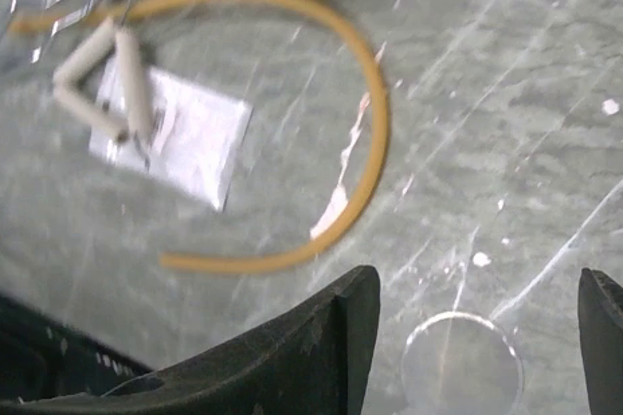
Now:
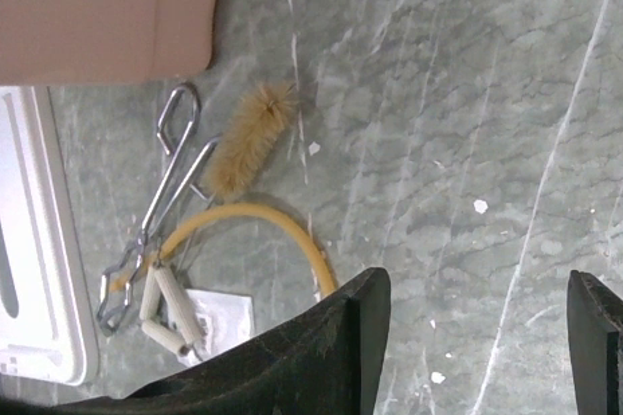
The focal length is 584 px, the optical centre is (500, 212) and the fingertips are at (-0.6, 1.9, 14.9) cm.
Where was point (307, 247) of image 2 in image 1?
[369, 76]
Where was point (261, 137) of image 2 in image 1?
out of view
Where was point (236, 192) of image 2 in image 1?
out of view
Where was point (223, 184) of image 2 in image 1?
out of view
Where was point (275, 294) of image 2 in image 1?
[292, 115]
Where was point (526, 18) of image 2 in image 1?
out of view
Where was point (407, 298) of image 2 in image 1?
[479, 170]
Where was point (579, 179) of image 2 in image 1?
out of view
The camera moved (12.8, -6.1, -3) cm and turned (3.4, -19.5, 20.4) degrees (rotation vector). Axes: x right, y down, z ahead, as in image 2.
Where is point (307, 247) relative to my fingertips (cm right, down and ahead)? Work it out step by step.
In image 1: (369, 76)
Lens distortion: small
Corrected for the turn = (369, 76) rotated by (-3.4, 19.5, -20.4) degrees = (535, 132)
Parallax in x = 535 − 307 = 228 px
Pixels from centre = 535 − 500 = 35 px
Depth = (focal length × move right − pixels from centre × move ahead) / parallax = (584 × 12.8 − 35 × (-3)) / 228 = (7475.2 − (-105)) / 228 = 7580.2 / 228 = 33.2 cm
Right of the camera = (x − centre x) × depth / focal length = (307 − 500) × 33.2 / 584 = -11.0 cm
Down from the camera = (y − centre y) × depth / focal length = (247 − 212) × 33.2 / 584 = 2.0 cm
From the fingertips = (right, down, depth) − fingertips = (-11.0, 2.0, 33.2) − (-0.6, 1.9, 14.9) = (-10.4, 0.1, 18.3) cm
Would the fingertips close on that exact spot? no
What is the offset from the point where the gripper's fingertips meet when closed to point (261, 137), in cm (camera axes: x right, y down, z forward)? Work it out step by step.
In image 1: out of view, so can't triangulate
Estimated depth ≈ 31.8 cm
Right of the camera = (x − centre x) × depth / focal length = (261 − 500) × 31.8 / 584 = -13.0 cm
Down from the camera = (y − centre y) × depth / focal length = (137 − 212) × 31.8 / 584 = -4.1 cm
From the fingertips = (right, down, depth) − fingertips = (-13.0, -4.1, 31.8) − (-0.6, 1.9, 14.9) = (-12.4, -6.0, 16.9) cm
Would the fingertips close on that exact spot? no
